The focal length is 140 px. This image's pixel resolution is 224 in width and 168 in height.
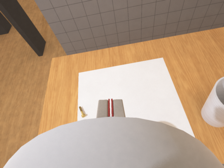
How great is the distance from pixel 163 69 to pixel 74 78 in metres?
0.292

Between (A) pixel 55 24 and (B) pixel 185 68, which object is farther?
(A) pixel 55 24

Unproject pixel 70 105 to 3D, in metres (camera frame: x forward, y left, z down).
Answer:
(0.436, 0.124, 0.065)

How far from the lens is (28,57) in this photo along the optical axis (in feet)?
5.923

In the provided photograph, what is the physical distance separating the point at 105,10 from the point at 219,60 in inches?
17.27

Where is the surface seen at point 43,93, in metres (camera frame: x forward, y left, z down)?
(1.474, 0.701, 0.100)

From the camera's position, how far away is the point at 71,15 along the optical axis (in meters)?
0.580

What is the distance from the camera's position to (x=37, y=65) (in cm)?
170.8

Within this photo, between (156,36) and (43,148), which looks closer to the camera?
(43,148)

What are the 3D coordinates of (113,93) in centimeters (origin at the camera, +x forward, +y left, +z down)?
(43.6, -0.4, 2.7)

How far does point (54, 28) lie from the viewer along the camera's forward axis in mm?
620

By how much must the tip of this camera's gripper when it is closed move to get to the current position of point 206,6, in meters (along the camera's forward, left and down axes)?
(0.485, -0.390, -0.344)

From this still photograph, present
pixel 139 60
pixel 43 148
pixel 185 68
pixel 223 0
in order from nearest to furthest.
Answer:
pixel 43 148 → pixel 185 68 → pixel 139 60 → pixel 223 0

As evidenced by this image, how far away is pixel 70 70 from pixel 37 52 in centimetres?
146.8

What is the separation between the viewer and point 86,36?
2.203ft

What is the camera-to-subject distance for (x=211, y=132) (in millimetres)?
340

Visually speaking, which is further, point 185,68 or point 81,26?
point 81,26

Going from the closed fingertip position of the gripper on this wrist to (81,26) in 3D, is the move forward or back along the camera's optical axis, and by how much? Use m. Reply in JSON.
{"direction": "forward", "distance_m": 0.512}

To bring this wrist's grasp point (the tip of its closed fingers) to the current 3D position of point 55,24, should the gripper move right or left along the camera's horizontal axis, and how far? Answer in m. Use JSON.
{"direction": "left", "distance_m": 0.237}

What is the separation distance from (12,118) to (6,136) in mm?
166

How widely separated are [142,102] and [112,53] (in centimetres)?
21.8

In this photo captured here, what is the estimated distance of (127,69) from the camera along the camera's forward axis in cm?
47.4

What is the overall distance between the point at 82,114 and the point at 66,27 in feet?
1.352

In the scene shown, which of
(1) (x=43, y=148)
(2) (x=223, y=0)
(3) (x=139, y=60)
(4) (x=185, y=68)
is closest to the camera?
(1) (x=43, y=148)

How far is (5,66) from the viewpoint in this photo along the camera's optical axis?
1.790 m

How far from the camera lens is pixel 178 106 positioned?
38.4 centimetres

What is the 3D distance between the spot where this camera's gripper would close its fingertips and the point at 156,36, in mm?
684
